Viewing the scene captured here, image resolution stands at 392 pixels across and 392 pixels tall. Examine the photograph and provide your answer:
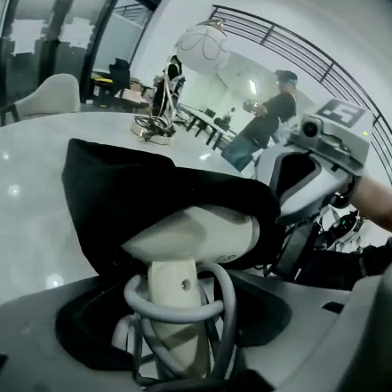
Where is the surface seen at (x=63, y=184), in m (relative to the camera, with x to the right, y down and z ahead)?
(-0.199, -0.022, 0.146)

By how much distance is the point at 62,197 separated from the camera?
13.5 cm

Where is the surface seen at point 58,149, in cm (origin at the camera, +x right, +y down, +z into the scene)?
(-26.5, -10.0, 17.9)

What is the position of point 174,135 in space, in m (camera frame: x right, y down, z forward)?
(-0.085, -0.260, 0.547)

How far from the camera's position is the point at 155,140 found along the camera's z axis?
1.270 feet

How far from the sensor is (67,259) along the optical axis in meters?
0.097

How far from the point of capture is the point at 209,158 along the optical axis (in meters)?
0.564

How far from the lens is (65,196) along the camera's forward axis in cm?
13.8

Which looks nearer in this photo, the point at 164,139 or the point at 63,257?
the point at 63,257

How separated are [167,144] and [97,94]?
2971 millimetres

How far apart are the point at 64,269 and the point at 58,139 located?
279 mm

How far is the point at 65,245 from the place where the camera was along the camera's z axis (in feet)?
0.344

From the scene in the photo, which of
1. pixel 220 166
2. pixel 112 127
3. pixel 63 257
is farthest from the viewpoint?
pixel 220 166

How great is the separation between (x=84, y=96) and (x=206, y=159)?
125.86 inches

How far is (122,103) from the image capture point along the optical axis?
1699mm

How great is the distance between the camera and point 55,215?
0.116m

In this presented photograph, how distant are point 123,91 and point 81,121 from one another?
2148mm

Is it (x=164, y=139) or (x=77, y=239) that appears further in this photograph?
(x=164, y=139)

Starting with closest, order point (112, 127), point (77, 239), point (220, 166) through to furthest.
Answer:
1. point (77, 239)
2. point (112, 127)
3. point (220, 166)

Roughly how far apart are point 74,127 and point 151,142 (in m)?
0.225

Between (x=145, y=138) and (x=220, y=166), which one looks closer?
(x=145, y=138)

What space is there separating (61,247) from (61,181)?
0.111 m

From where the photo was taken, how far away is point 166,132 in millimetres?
400
